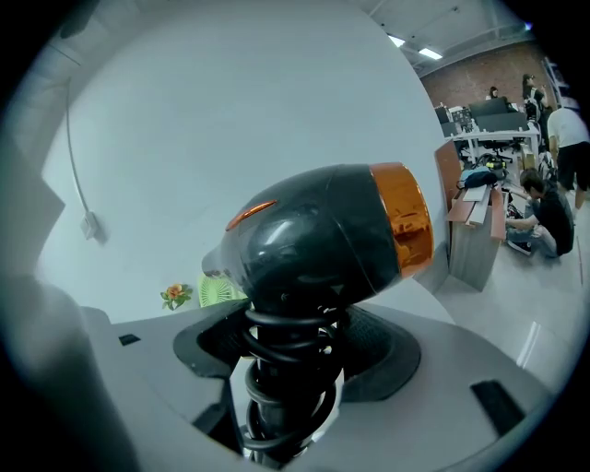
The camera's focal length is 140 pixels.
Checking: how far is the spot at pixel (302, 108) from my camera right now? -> 37.5 centimeters.
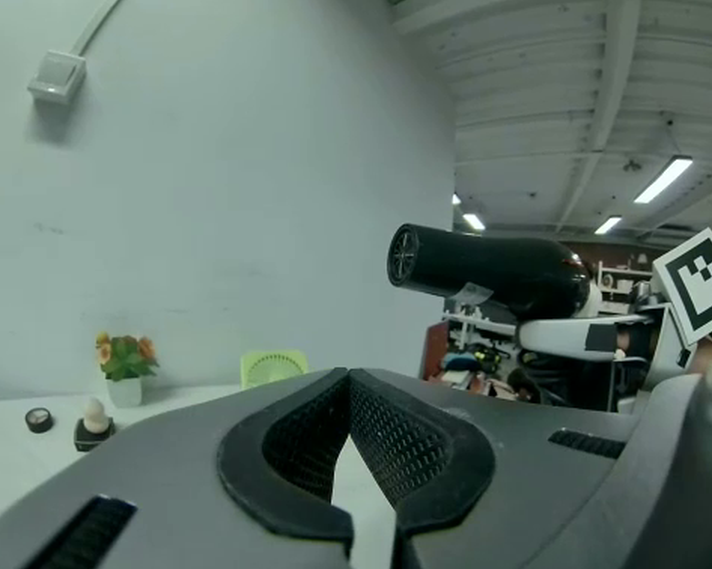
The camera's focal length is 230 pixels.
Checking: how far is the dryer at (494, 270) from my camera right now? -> 15.2 centimeters.
